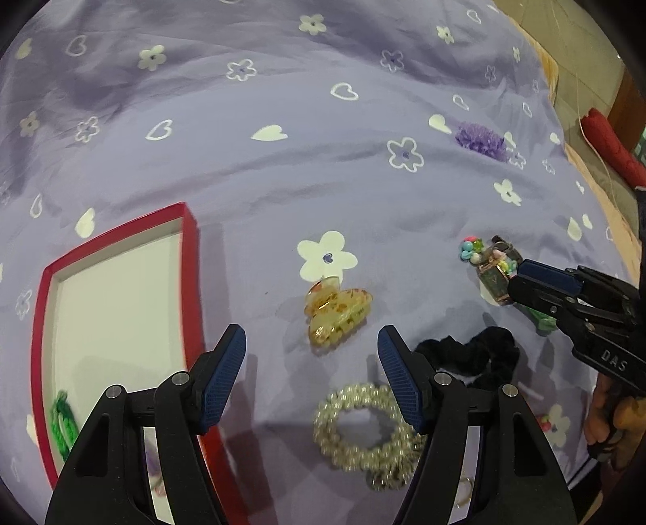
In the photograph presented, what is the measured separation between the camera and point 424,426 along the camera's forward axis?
61 mm

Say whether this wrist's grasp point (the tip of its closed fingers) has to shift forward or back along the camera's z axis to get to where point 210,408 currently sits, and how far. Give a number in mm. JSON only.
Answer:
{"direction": "back", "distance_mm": 62}

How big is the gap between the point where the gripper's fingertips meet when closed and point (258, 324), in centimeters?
4.4

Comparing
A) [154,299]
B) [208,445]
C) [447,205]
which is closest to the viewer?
[208,445]

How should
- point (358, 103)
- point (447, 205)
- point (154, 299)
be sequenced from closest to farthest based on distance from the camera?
point (154, 299) < point (447, 205) < point (358, 103)

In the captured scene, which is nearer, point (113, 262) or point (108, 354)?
point (108, 354)

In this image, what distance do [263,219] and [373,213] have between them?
8.9cm

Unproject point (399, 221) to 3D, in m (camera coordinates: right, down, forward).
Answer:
(0.073, -0.036, 0.195)

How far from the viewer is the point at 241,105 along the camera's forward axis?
0.250 meters

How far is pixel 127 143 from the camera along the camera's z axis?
8.79 inches

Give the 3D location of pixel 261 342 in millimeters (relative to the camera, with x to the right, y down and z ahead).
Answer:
(-32, 49, 152)

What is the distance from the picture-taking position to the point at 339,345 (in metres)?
0.152

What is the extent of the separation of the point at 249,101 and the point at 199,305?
25.0 cm

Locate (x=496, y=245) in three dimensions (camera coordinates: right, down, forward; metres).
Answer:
(0.167, -0.019, 0.180)

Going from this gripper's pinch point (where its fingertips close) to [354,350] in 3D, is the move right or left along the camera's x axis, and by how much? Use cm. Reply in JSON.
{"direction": "right", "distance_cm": 2.7}

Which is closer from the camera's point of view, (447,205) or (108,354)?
(108,354)

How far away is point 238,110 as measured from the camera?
0.810 ft

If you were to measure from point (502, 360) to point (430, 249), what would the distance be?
10.5 cm

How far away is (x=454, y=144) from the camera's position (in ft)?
0.861

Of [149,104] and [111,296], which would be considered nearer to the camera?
[111,296]

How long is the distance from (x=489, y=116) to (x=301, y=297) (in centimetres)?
52.4

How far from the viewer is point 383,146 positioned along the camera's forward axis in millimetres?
229

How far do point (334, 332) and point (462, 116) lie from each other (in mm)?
408

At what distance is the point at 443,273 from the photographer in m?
0.176

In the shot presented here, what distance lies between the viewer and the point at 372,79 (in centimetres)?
29.4

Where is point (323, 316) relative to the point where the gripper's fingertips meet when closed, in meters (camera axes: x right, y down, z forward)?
(0.007, -0.006, 0.010)

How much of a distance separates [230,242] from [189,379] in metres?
0.130
